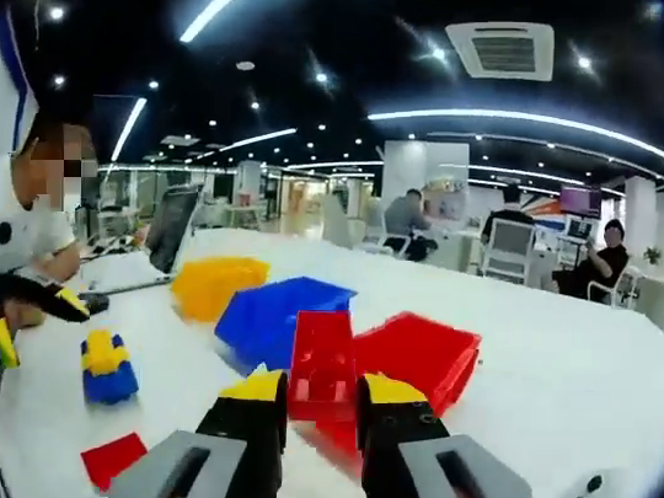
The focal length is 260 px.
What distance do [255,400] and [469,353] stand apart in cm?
21.6

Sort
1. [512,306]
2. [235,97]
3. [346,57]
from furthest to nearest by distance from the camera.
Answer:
1. [235,97]
2. [346,57]
3. [512,306]

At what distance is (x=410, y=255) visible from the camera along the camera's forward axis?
2.815 m

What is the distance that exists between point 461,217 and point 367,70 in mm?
2404

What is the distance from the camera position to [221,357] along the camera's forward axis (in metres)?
0.302

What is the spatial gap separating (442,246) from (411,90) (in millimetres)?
2105

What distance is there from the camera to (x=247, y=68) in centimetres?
255.6

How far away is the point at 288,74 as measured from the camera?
9.059 ft

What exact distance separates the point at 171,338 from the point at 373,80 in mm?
3483

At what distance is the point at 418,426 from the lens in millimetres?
64

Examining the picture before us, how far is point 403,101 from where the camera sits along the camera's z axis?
10.693ft

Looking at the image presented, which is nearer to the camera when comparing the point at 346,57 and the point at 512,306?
the point at 512,306

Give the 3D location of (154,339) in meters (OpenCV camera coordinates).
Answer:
(-0.264, 0.136, 0.303)

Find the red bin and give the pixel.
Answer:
[421,355]

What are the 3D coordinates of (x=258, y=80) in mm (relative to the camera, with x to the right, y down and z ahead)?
(-966, -2295, 2881)

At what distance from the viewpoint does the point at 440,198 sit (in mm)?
3639

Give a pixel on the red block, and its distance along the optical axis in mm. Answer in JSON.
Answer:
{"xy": [322, 368], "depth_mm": 109}

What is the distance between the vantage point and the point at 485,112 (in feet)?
9.480

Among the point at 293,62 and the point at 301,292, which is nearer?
the point at 301,292
